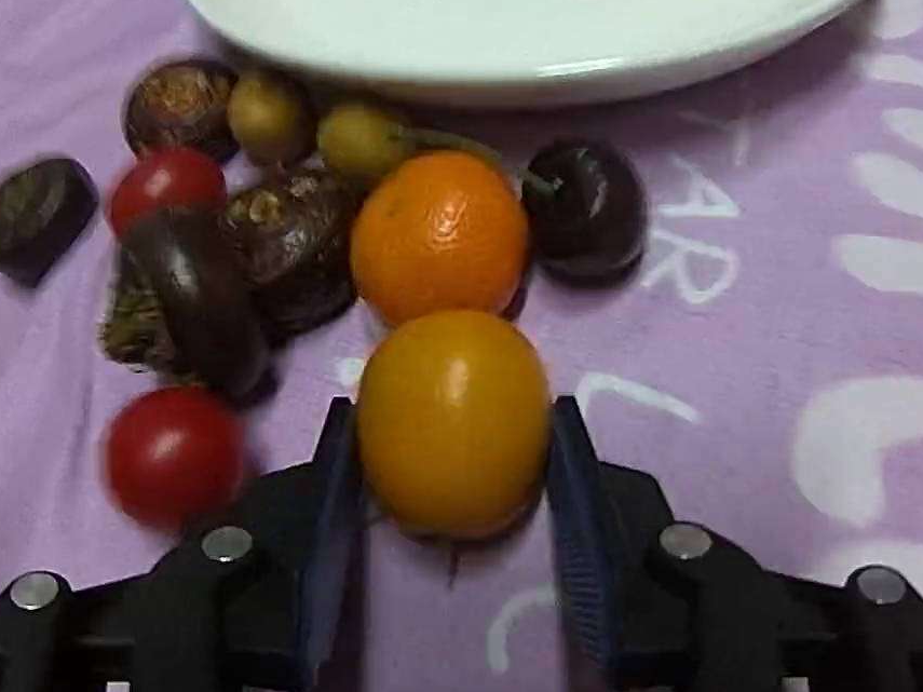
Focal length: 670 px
With respect to the dark fruit at <589, 225>, what is the relative position of the large orange at <440, 234> along the camera's left/right, up/down and forward/back axes? 0.029 m left, then 0.002 m down, then 0.003 m back
Is the 0.01 m opening of the gripper too small for the dark fruit at <589, 225>? yes
